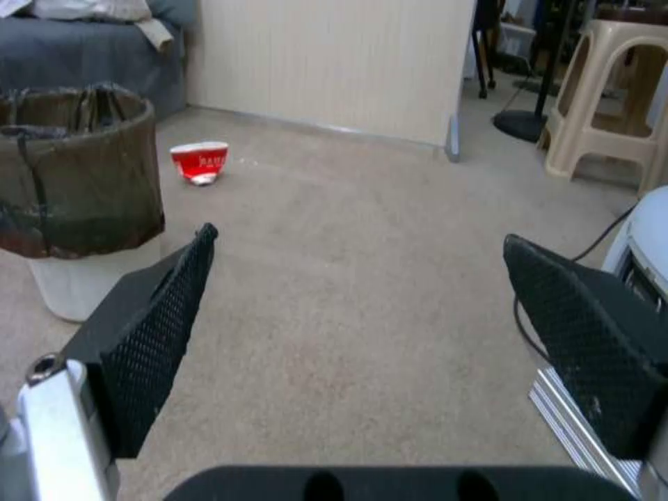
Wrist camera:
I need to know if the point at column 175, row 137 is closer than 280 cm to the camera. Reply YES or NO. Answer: YES.
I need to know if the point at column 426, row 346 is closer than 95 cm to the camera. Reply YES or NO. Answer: YES.
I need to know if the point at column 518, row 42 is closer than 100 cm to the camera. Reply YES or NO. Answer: NO.
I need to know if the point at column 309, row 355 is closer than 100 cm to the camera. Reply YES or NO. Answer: YES.
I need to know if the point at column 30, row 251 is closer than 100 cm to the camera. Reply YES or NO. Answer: YES.
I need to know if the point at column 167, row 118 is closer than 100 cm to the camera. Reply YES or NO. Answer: NO.
